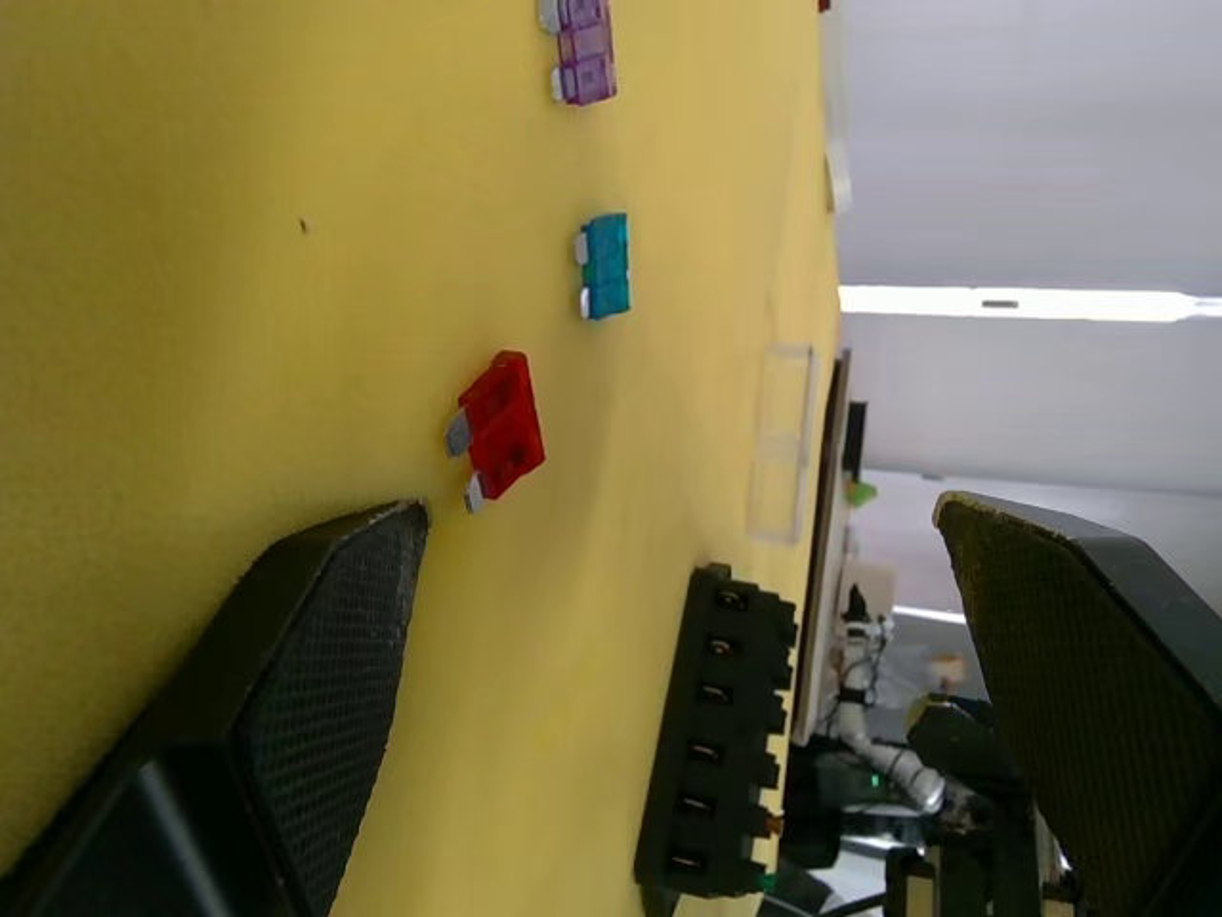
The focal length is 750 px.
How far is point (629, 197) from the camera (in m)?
0.154
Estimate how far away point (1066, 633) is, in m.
0.068
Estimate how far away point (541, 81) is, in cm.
11.7
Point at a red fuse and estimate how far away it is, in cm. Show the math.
Position in the image: (497, 426)
Edges: (481, 373), (504, 491)
Size in pixels = sqrt((504 - 481)**2 + (491 - 373)**2) = 120 px
Physical size ~ 1.8 cm
Depth = focal length * physical size / size in pixels = 750 * 1.8 / 120 = 11.2 cm
